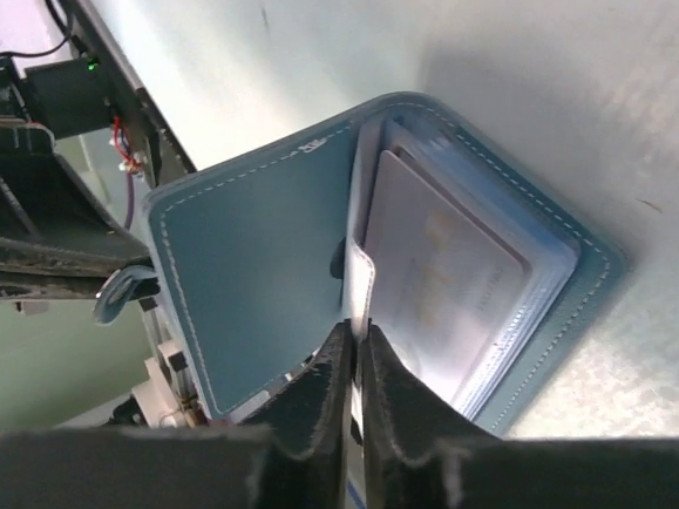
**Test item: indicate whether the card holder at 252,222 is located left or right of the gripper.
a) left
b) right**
a)

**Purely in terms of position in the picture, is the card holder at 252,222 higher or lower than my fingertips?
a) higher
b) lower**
a)

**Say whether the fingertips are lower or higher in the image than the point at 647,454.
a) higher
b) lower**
a)

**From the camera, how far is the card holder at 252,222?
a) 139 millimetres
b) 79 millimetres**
a)

